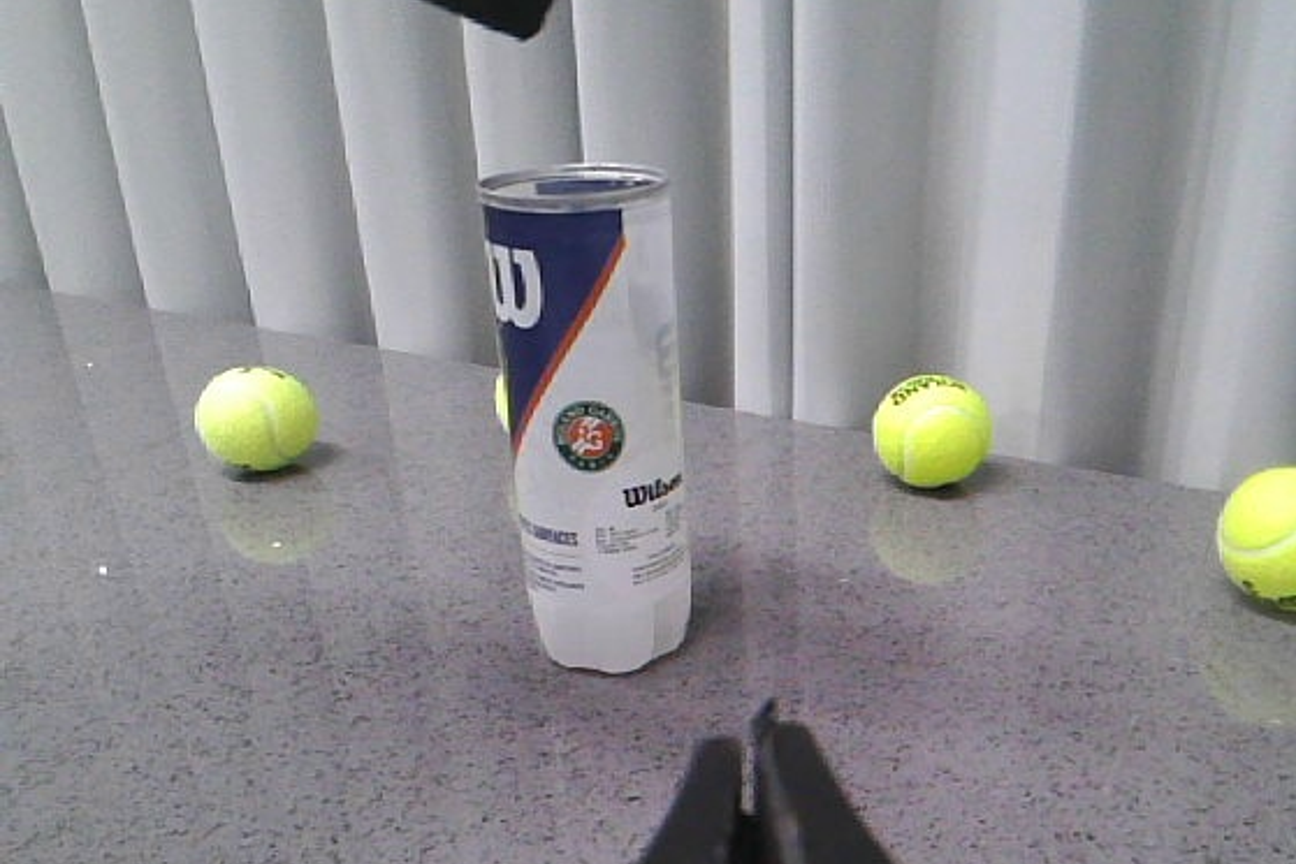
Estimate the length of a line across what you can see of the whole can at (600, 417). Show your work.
True span: about 6.9 cm
Edges: (509, 428), (679, 409)
Span in the image = sqrt((679 - 509)^2 + (428 - 409)^2) = 171 px
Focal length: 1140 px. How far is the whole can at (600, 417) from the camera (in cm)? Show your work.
Depth = focal length * true span / span in the image = 1140 * 6.9 / 171 = 46.0 cm
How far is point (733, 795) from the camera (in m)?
0.10
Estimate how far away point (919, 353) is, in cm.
76.1
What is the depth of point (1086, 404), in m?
0.71
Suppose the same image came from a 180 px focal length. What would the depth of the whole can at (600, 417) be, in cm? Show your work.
Depth = focal length * true span / span in the image = 180 * 6.9 / 171 = 7.3 cm
